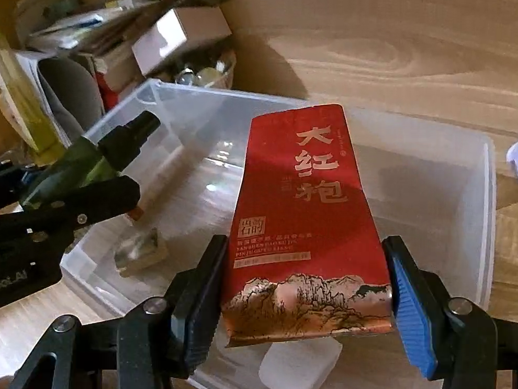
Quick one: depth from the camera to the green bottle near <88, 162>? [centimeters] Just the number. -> 14.0
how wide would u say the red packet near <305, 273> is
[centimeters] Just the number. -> 5.3
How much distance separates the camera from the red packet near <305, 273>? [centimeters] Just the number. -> 9.8
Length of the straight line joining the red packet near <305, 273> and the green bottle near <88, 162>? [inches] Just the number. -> 4.9
